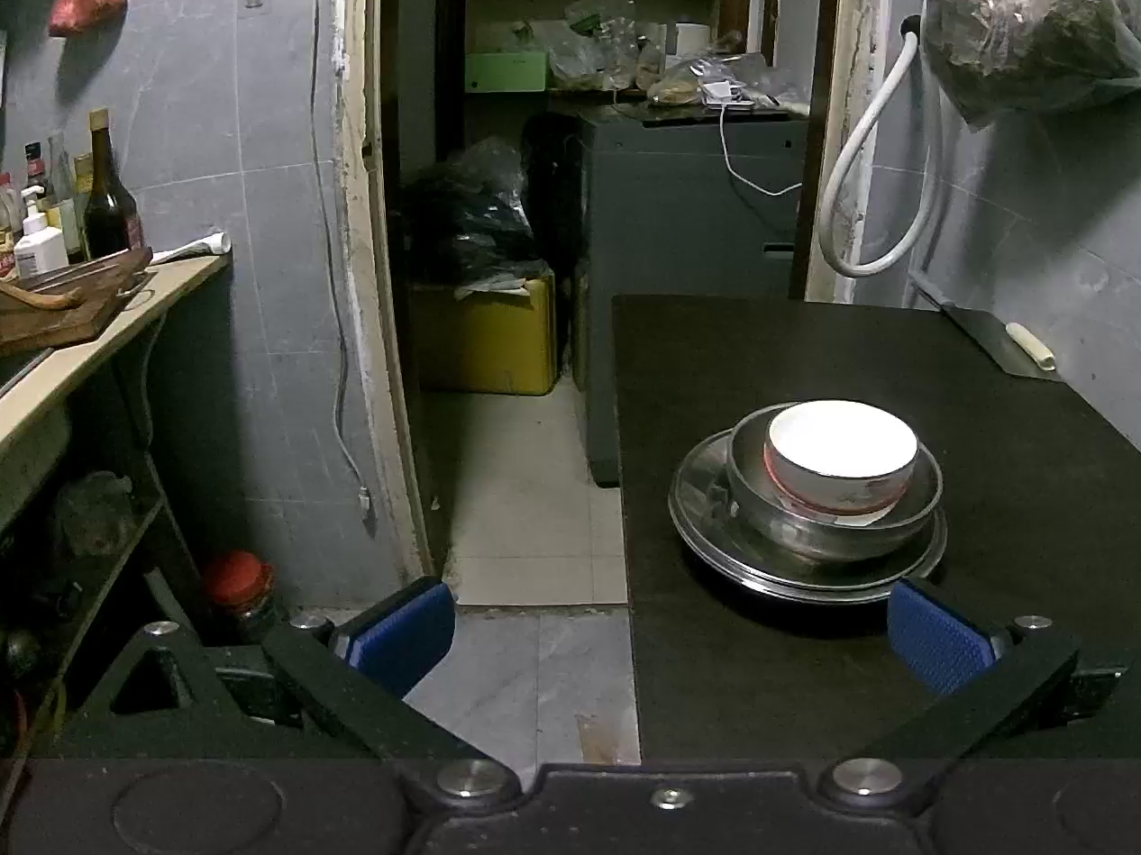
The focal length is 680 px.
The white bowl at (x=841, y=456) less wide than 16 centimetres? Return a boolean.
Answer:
true
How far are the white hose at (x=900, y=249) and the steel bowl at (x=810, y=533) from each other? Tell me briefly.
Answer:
About 71.1 centimetres, straight-line.
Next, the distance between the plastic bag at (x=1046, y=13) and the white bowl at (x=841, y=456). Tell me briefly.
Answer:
About 45.7 centimetres, straight-line.
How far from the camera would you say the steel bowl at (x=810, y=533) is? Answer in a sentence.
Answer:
It's roughly 34.5 centimetres from the lens.
